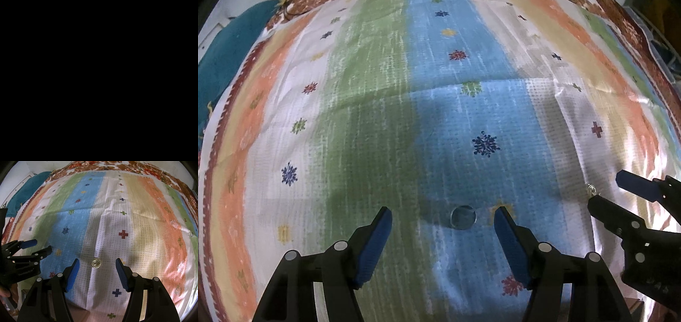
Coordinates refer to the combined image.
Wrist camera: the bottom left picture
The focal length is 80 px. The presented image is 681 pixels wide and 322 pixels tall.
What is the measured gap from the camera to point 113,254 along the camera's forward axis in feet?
0.457

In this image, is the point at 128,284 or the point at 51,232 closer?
the point at 128,284

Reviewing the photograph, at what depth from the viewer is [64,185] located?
0.954 feet

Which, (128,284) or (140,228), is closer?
(128,284)

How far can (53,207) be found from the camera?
9.02 inches

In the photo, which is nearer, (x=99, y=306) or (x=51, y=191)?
(x=99, y=306)

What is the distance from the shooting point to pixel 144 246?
0.135 metres

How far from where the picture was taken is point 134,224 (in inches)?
6.11

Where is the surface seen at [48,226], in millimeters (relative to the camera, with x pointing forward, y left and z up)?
(195, 154, 48)

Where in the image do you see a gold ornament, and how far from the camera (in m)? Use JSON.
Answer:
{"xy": [96, 262], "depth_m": 0.138}

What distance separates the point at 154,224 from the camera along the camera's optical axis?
0.149 metres

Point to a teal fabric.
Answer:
(29,187)

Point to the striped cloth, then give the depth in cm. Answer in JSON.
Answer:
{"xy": [142, 225], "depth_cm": 15.2}

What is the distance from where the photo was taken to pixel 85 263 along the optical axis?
0.141 meters

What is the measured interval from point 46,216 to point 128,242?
0.272 meters

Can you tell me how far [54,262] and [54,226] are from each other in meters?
0.102

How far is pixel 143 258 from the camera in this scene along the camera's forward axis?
0.128 metres

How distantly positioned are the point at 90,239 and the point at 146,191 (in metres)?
0.290

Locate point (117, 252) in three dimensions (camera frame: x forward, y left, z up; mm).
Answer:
(140, -35, -20)

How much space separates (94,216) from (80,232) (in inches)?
1.97
